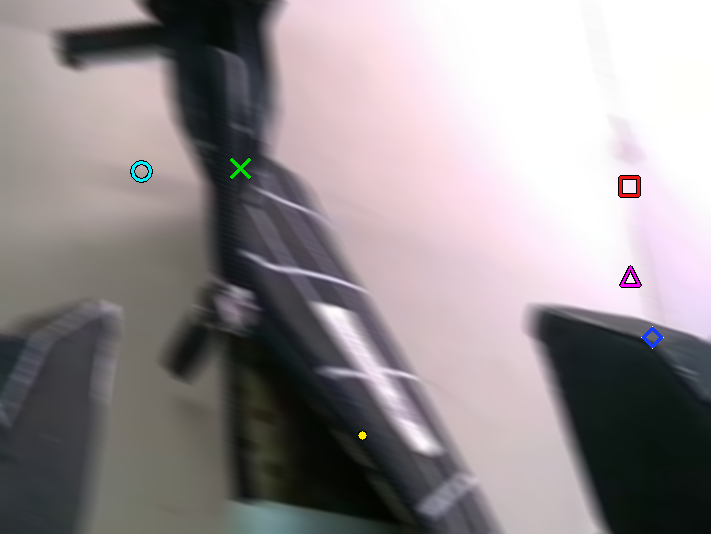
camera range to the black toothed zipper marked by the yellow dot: 14 centimeters
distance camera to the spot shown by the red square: 39 centimeters
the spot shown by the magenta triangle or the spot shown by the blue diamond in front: the spot shown by the blue diamond
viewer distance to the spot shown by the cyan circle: 27 centimeters
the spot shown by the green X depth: 18 centimeters
